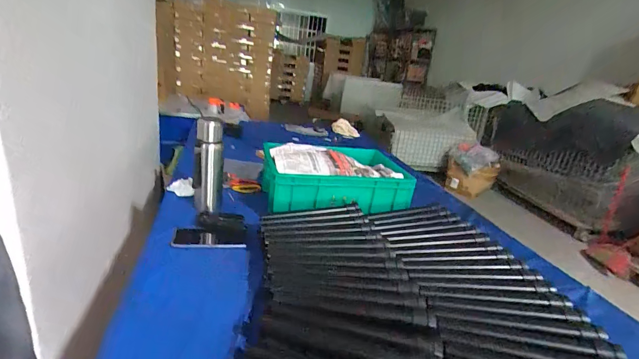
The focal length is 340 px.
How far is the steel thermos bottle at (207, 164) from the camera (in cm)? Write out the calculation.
Edges: (211, 117), (205, 212)
Physical size ≈ 25.1 cm
Size in the image = √((211 - 205)² + (212 - 117)²) = 95 px
Distance from the camera = focal length × physical size / size in the image = 340 × 25.1 / 95 = 89.8 cm
